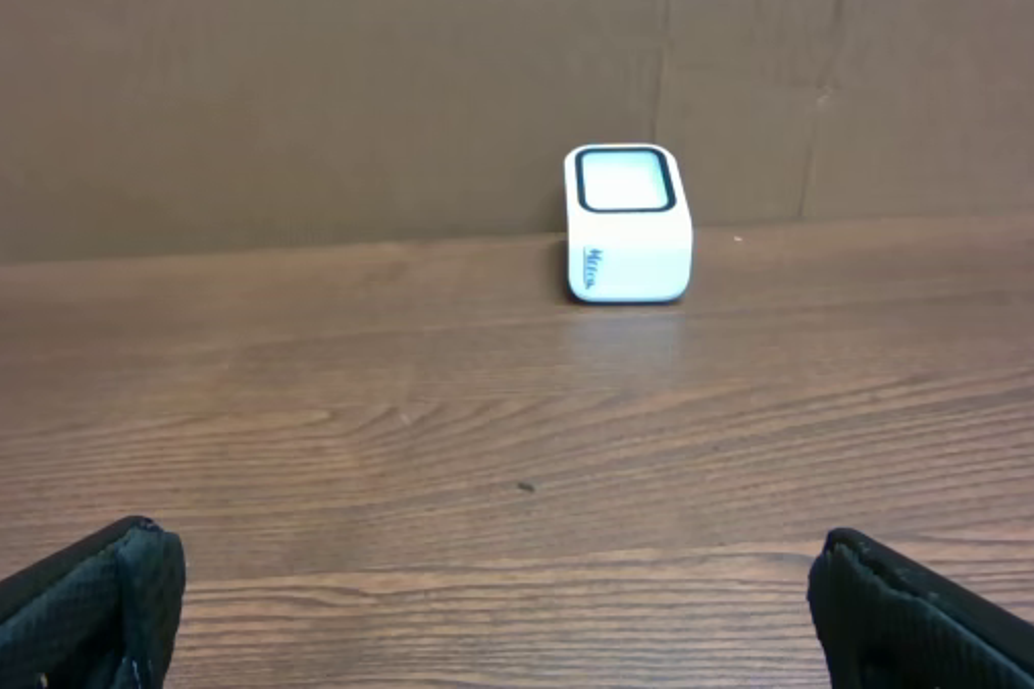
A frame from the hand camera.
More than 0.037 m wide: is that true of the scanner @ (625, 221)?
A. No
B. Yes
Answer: B
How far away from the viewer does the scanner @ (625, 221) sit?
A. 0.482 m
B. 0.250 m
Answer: A
